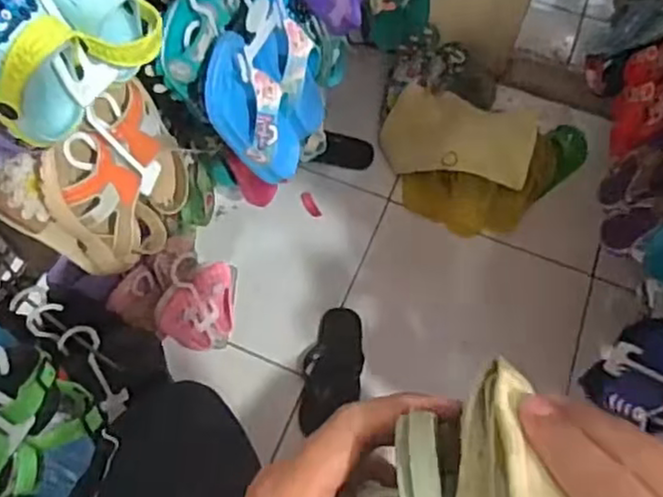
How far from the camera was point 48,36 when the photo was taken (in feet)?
1.20

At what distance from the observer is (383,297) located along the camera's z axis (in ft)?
4.02

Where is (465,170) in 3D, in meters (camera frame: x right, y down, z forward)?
(0.245, -0.149, 1.306)

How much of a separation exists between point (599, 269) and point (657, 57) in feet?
1.28

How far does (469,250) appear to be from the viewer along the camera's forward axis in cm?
127.5

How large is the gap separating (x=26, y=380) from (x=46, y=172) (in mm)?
178

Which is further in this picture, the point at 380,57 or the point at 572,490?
the point at 380,57

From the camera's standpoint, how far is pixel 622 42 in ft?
3.64

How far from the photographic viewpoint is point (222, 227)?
125.4cm

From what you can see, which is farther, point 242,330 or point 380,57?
point 380,57

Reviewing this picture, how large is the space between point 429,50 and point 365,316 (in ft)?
1.90

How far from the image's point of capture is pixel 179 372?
1030mm

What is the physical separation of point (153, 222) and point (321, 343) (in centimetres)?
50.1

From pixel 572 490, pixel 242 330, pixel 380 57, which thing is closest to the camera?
pixel 572 490

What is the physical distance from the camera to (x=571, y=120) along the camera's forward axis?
1447 millimetres

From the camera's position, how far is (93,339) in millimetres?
786

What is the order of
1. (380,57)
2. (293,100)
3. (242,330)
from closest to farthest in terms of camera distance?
(293,100)
(242,330)
(380,57)

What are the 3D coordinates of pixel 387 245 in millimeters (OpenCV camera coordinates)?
(96, -7, 1273)

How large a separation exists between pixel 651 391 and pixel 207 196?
65.0 cm

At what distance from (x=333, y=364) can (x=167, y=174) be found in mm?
511

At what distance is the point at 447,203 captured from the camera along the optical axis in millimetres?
1301

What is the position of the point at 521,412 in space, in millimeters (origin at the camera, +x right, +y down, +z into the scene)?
(67, 58, 255)
